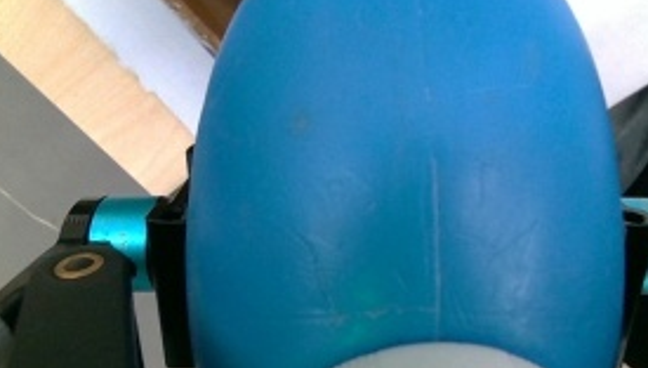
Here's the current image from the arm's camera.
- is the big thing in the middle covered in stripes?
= no, it's mostly plain with a few scratches and creases.
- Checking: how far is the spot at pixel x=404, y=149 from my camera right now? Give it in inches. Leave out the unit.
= 2.5
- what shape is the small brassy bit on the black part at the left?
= it's shaped like a ring.
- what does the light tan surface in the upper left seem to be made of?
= it looks like it's made of wood.
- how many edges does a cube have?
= a cube has 12 edges.
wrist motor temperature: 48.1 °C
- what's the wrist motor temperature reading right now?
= the wrist motor is reading 48.1 °C.
